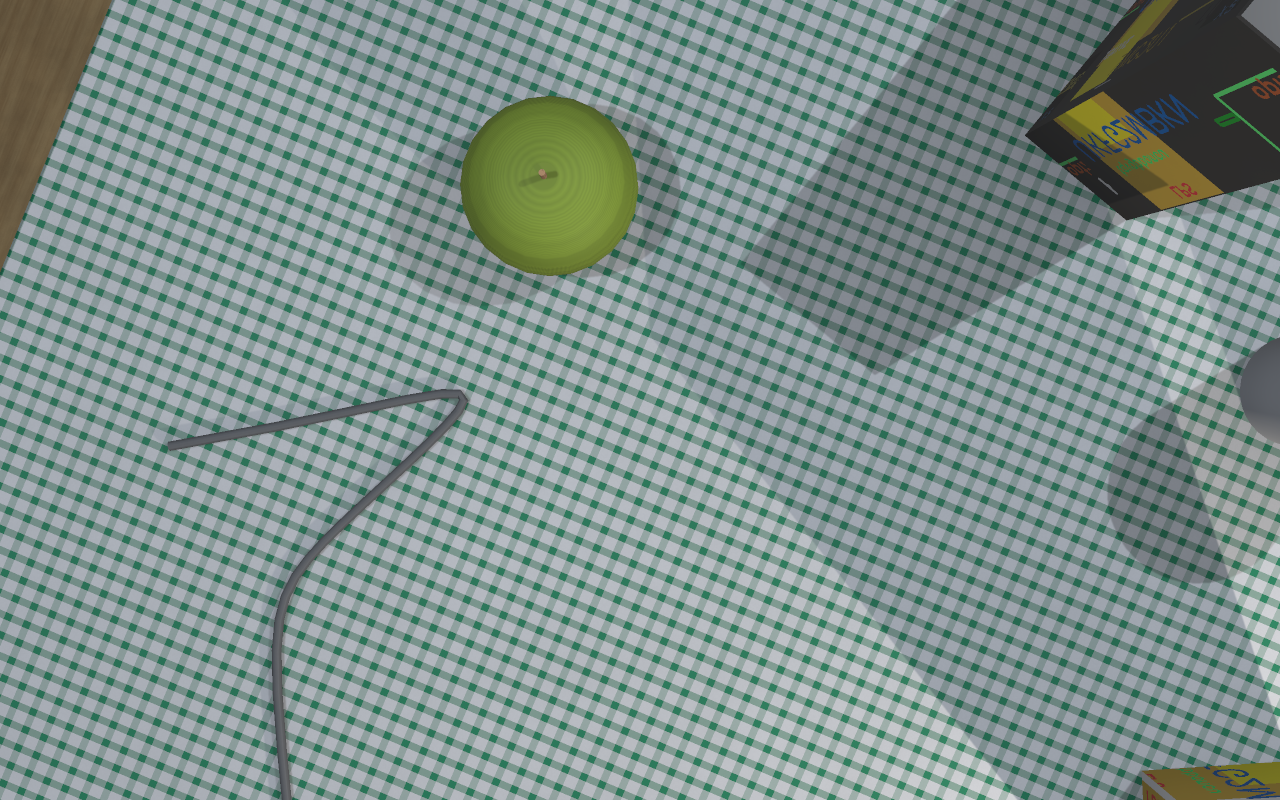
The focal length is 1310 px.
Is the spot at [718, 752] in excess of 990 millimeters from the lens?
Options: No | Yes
No
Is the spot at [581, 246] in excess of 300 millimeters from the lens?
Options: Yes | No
Yes
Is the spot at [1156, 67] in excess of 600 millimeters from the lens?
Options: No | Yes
No
